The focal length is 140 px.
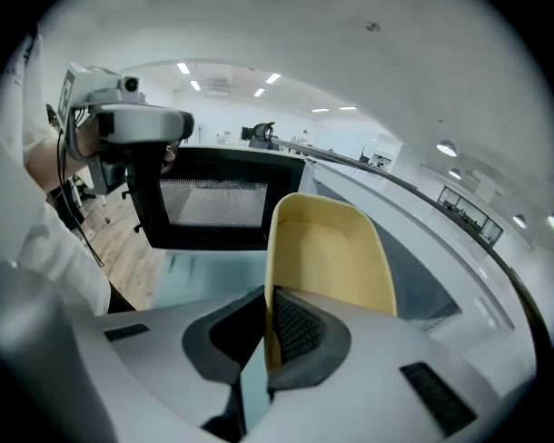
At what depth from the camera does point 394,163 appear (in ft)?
12.020

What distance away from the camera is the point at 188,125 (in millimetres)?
89

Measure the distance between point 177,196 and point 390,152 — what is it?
573.3cm

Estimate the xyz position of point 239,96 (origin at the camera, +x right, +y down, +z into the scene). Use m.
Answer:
(-1.552, -5.200, 4.384)

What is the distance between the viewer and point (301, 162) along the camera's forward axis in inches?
9.25

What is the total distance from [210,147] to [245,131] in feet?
15.588

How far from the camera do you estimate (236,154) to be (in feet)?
0.670

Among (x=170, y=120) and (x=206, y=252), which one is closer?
(x=170, y=120)

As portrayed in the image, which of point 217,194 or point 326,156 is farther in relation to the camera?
point 326,156

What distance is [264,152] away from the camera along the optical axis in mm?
212

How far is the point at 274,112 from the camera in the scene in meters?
4.946

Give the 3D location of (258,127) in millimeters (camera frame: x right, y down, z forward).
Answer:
(-163, -833, 1064)

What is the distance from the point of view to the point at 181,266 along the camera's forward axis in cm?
27.0

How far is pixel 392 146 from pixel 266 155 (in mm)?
5620

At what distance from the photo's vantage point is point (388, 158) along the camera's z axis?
371.4cm

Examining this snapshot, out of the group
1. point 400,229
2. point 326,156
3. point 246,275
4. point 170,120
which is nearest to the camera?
point 170,120

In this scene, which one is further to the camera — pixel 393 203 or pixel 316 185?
pixel 316 185

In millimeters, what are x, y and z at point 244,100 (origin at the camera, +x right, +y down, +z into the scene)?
(-1335, -5085, 4520)

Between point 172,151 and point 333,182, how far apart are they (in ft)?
0.708

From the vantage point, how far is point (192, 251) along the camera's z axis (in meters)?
0.305

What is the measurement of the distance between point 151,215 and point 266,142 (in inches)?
39.27

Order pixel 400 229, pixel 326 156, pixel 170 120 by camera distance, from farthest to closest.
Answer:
pixel 326 156
pixel 400 229
pixel 170 120

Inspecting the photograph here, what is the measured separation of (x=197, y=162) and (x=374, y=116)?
3.672 metres
